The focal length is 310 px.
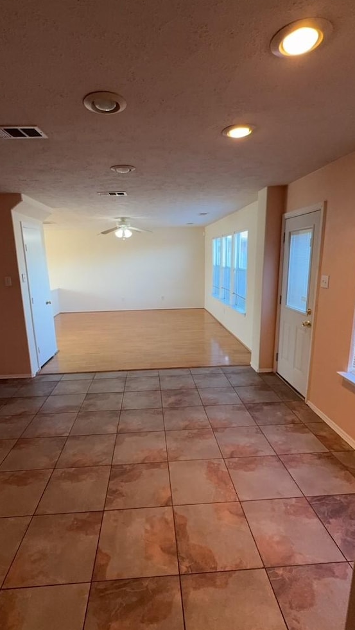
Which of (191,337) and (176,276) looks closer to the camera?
(191,337)

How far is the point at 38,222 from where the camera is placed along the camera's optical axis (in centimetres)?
481

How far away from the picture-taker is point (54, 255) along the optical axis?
894 cm

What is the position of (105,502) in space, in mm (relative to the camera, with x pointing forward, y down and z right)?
(2021, 1259, -483)

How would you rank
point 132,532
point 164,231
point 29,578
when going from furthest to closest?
point 164,231 → point 132,532 → point 29,578

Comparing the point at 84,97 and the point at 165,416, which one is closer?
the point at 84,97

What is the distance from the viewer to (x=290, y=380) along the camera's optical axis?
12.6ft

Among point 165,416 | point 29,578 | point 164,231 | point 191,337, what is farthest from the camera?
point 164,231

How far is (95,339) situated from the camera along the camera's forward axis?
6.19 m

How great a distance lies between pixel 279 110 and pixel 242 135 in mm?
351

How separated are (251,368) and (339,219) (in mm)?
2345

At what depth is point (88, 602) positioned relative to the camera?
1.41 metres

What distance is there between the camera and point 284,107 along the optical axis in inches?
68.6

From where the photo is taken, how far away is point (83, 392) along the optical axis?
3728mm

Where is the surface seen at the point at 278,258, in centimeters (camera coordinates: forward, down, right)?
(403, -71, 129)

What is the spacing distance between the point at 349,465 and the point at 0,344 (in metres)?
4.18

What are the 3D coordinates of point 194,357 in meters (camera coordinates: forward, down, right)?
(4.96, 0.69, 0.26)

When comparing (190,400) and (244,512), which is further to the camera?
(190,400)

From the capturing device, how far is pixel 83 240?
893 centimetres

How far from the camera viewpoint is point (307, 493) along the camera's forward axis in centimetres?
211

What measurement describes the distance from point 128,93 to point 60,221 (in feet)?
17.8

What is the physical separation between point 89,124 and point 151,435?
8.01 ft

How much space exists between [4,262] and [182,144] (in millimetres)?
2913
